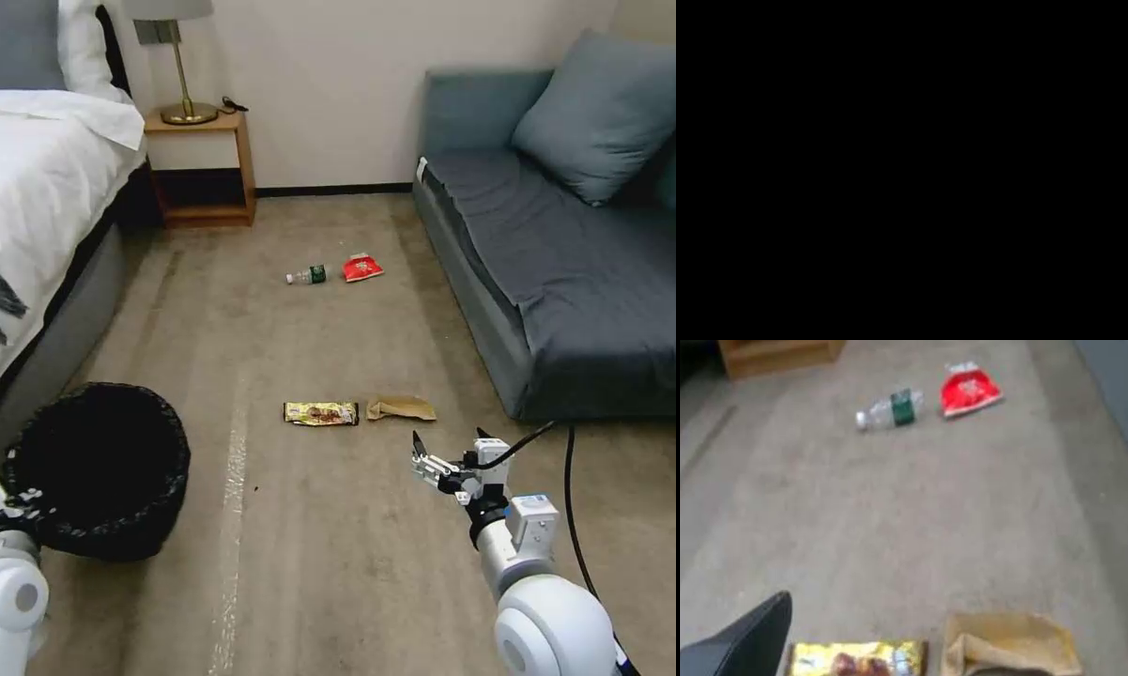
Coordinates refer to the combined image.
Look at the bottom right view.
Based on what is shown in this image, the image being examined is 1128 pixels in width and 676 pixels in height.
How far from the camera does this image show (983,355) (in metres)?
1.396

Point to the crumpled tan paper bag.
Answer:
(1010,645)

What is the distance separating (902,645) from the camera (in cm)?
63.2

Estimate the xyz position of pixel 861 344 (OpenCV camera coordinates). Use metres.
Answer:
(-0.154, -0.452, 1.689)

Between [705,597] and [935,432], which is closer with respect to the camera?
[705,597]

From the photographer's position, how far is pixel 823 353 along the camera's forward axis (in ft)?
5.282

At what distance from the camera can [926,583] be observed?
28.88 inches

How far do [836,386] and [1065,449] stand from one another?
77.8 cm

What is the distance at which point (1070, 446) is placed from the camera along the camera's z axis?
94.1 centimetres

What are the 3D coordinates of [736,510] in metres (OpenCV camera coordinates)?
(-0.373, 0.006, 1.020)

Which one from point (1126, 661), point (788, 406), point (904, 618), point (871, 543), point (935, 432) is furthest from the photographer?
point (788, 406)

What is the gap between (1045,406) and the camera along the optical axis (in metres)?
1.092

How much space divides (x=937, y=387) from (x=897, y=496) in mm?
438

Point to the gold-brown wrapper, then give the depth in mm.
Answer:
[856,667], 620 mm

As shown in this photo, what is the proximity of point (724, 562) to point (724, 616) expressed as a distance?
13.4cm

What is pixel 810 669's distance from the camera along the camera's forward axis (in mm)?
631

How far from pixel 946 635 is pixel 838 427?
0.737 meters

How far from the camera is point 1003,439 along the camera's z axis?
1014mm

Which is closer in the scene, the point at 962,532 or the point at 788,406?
the point at 962,532
